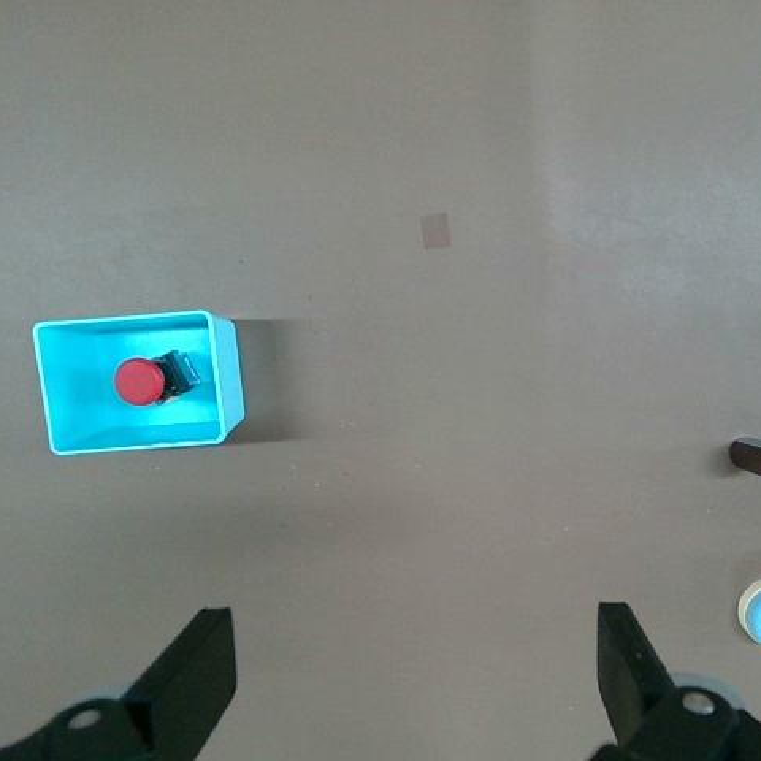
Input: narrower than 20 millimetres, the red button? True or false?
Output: False.
